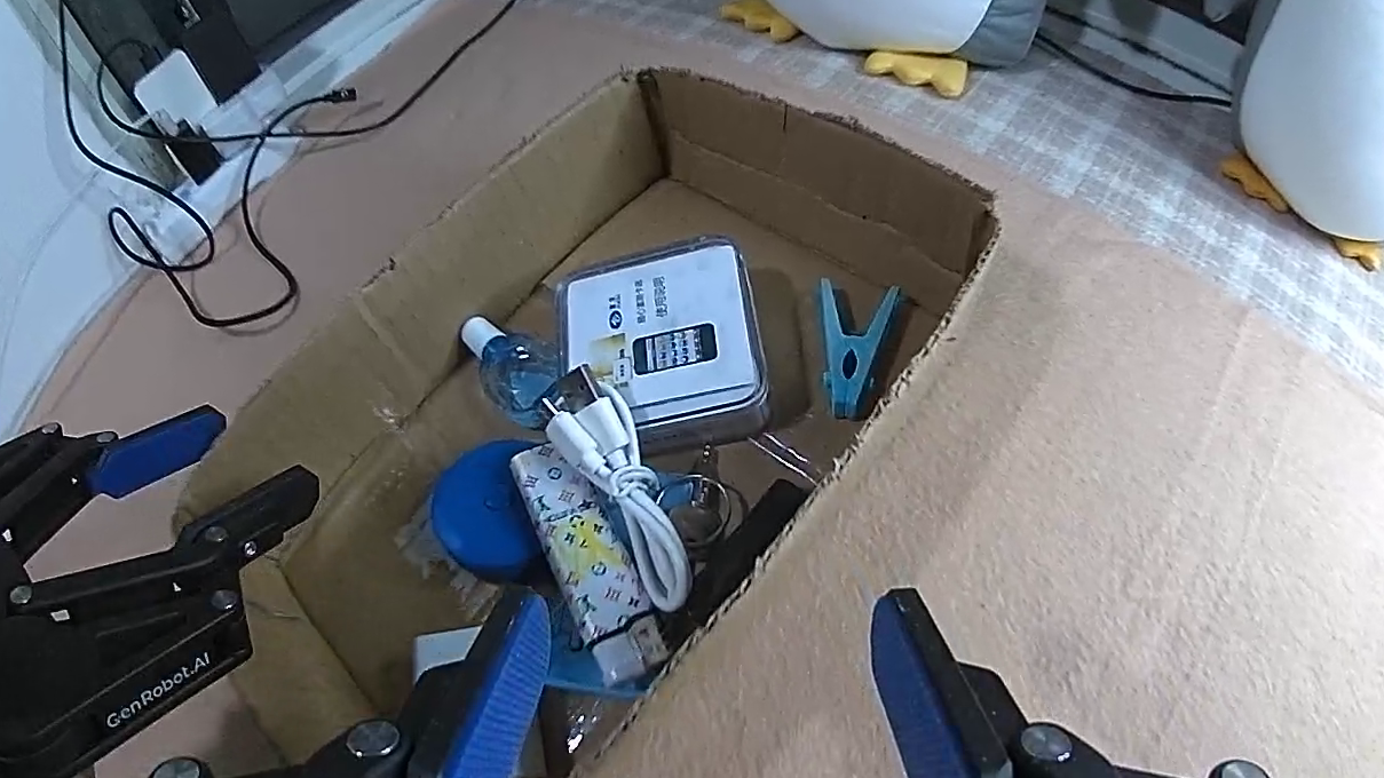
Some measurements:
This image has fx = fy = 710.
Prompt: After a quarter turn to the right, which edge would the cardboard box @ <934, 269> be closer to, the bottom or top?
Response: bottom

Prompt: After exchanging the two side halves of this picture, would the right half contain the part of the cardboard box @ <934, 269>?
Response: no

